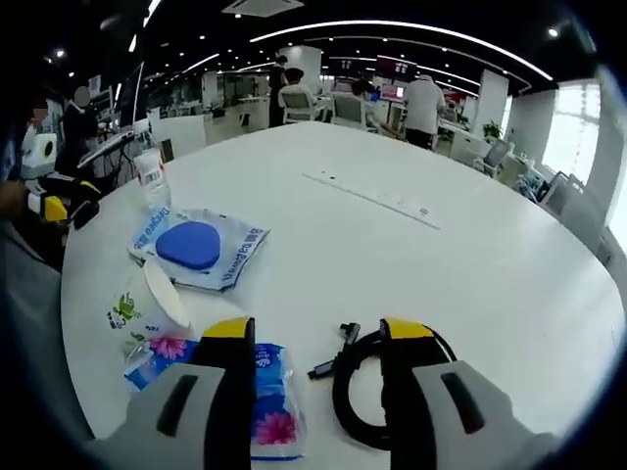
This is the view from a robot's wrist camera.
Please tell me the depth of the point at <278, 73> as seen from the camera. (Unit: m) 2.794
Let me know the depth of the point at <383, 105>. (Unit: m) 2.754
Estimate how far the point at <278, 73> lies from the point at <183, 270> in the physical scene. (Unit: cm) 383.2
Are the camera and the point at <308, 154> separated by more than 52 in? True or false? False.
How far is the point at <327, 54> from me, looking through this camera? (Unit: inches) 171.5
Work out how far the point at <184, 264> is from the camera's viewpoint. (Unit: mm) 215
